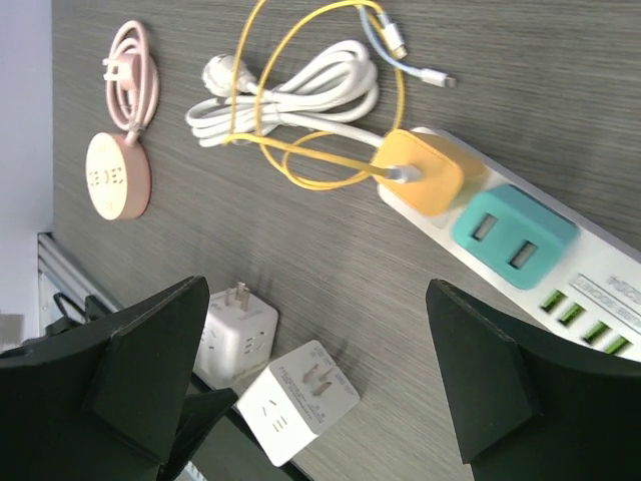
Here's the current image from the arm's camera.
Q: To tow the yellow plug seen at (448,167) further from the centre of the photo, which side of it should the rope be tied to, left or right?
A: right
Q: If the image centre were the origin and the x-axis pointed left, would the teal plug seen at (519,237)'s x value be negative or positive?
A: negative
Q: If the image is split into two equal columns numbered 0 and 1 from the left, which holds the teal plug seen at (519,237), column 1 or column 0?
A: column 1
